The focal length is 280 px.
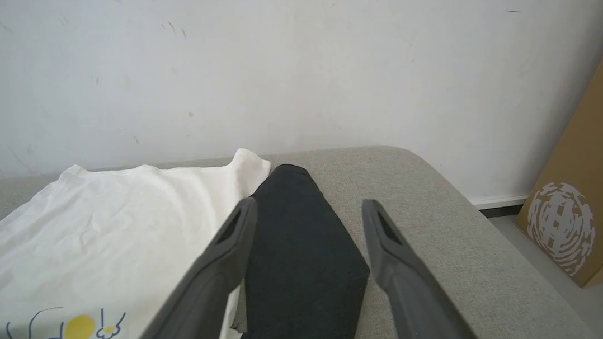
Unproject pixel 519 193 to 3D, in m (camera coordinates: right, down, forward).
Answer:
(0.676, 0.074, 0.821)

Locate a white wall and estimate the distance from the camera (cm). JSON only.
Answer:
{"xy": [289, 55], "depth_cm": 53.7}

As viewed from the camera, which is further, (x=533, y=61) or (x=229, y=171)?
(x=533, y=61)

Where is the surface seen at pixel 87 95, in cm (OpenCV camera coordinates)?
(-41.6, -14.4, 53.7)

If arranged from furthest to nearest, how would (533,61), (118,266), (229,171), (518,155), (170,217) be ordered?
(518,155), (533,61), (229,171), (170,217), (118,266)

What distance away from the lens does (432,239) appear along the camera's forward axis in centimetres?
31.8

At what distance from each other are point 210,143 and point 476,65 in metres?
0.609

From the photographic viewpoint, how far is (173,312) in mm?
64

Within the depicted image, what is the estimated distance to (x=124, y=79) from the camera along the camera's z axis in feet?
1.732

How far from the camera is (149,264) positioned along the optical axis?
28.1 cm

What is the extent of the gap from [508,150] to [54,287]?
0.938m

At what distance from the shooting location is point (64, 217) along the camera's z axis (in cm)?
34.3

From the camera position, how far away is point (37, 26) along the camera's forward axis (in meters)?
0.466

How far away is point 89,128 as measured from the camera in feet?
1.876

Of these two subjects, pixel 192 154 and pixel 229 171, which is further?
pixel 192 154

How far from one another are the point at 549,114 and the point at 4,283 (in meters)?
1.042

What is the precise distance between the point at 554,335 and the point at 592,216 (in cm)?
58.0

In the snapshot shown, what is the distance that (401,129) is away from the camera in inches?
25.70
